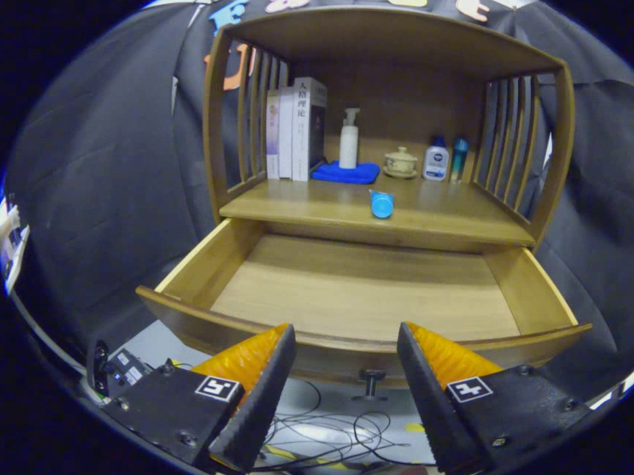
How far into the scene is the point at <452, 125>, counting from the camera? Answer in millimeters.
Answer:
Maybe 482 mm.
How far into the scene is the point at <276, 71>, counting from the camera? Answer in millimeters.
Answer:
Maybe 401 mm.
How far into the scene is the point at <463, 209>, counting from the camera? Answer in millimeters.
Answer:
Maybe 370 mm.
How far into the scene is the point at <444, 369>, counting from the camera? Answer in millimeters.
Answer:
Maybe 78 mm.
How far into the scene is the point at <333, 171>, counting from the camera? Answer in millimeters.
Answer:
Maybe 507 mm.
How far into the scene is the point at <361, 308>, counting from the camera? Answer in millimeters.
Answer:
Maybe 321 mm.
